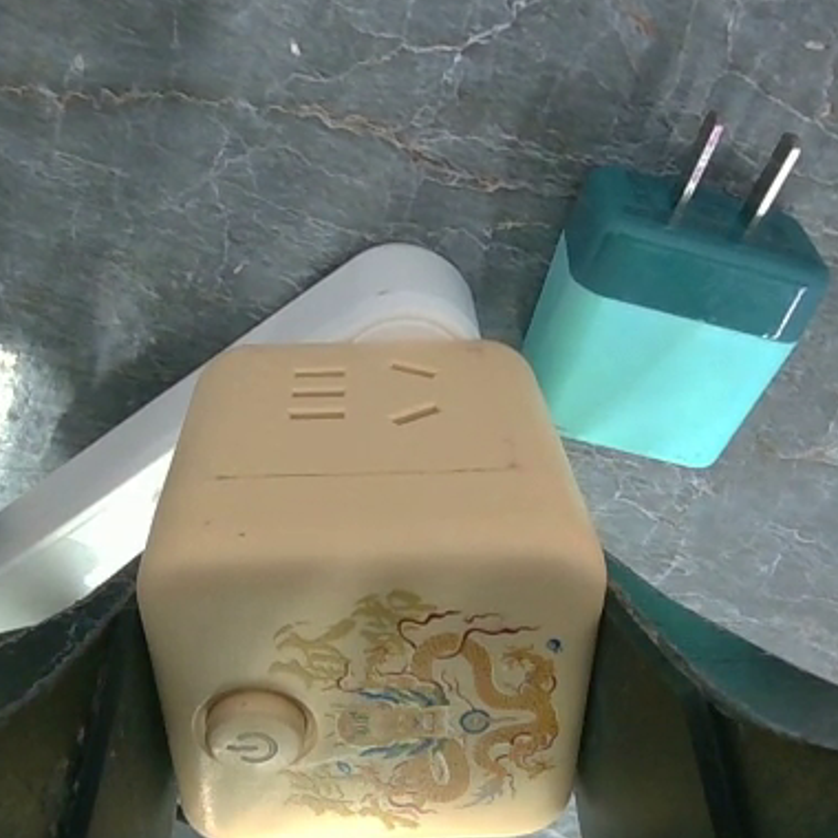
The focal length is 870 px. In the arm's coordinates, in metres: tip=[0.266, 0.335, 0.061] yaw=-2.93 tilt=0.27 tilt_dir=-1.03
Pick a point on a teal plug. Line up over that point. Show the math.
Teal plug: at (684, 289)
Where the gripper would land: (377, 546)
Error right in the picture ≈ 0.049 m
Error up in the picture ≈ 0.041 m
Picture right, in the arm's axes = (cos(yaw), sin(yaw)) = (cos(-2.93), sin(-2.93)) = (-0.978, -0.210)
Picture up, in the arm's axes = (-sin(yaw), cos(yaw)) = (0.210, -0.978)
Move = error right × picture right + error up × picture up = 0.049 × (-0.978, -0.210) + 0.041 × (0.210, -0.978) = (-0.039, -0.050) m
New position = tip + move = (0.266, 0.335) + (-0.039, -0.050) = (0.227, 0.285) m
Distance to move = √((-0.039)² + (-0.050)²) = 0.063 m
Lined up already (within 0.02 m)? 0.063 ≥ 0.02, so no
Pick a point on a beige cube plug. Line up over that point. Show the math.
Beige cube plug: at (371, 583)
Where the gripper would land: (377, 546)
Error right in the picture ≈ 0.004 m
Error up in the picture ≈ 0.033 m (measured in the arm's xy plane; from this camera angle, the point appears below the landing spot)
Picture right, in the arm's axes = (cos(yaw), sin(yaw)) = (cos(-2.93), sin(-2.93)) = (-0.978, -0.210)
Picture up, in the arm's axes = (-sin(yaw), cos(yaw)) = (0.210, -0.978)
Move = error right × picture right + error up × picture up = 0.004 × (-0.978, -0.210) + 0.033 × (0.210, -0.978) = (0.003, -0.033) m
New position = tip + move = (0.266, 0.335) + (0.003, -0.033) = (0.269, 0.302) m
Distance to move = √(0.003² + (-0.033)²) = 0.033 m
Lined up already (within 0.02 m)? 0.033 ≥ 0.02, so no
